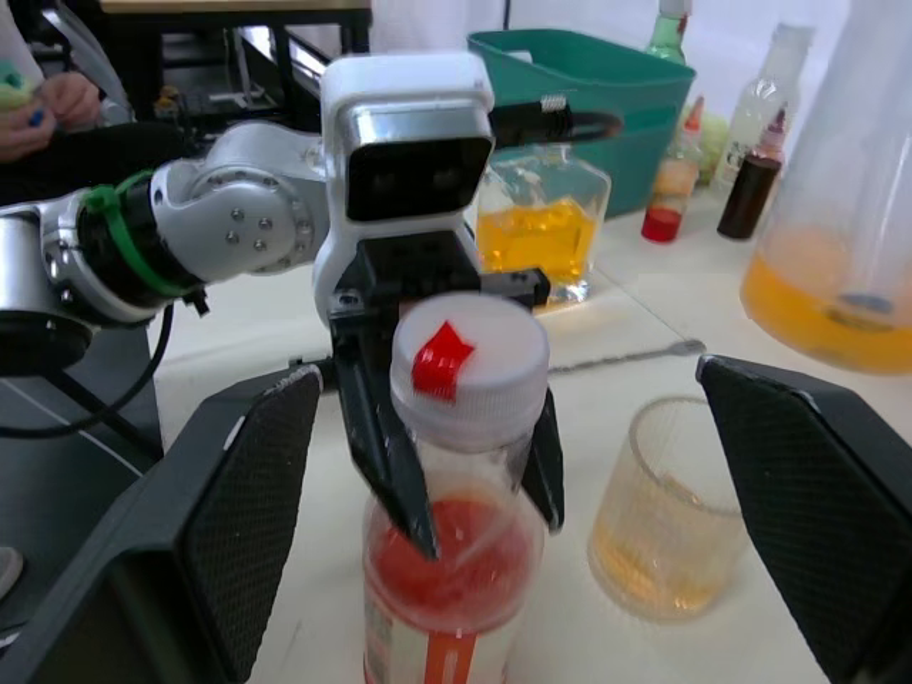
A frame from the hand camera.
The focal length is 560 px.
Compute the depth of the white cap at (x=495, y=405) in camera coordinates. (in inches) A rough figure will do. Somewhere near 5 inches.
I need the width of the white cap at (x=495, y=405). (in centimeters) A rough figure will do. Around 3 centimeters, I'd say.
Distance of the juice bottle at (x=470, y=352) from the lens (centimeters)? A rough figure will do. The juice bottle at (x=470, y=352) sits about 12 centimeters away.
